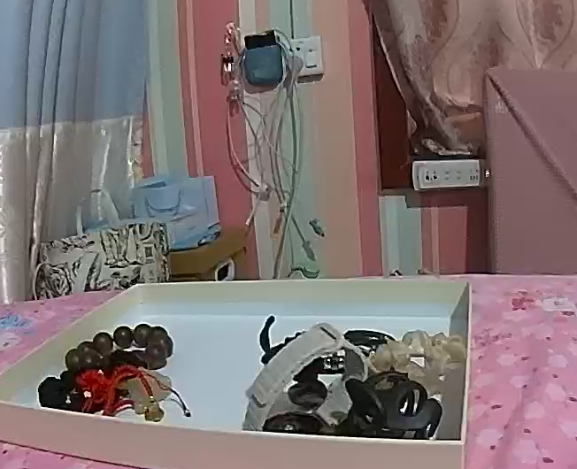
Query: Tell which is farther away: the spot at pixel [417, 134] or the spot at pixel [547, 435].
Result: The spot at pixel [417, 134].
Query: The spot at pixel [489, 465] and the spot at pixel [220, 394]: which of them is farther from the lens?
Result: The spot at pixel [220, 394].
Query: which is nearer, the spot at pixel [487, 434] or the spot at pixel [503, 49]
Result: The spot at pixel [487, 434].
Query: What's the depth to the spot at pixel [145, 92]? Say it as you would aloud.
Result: One thousand two hundred sixty millimetres.
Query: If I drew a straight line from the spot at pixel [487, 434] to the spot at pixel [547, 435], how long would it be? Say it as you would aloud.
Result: Thirty-four millimetres.
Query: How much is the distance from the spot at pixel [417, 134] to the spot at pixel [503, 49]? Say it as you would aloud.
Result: Two hundred sixty-six millimetres.
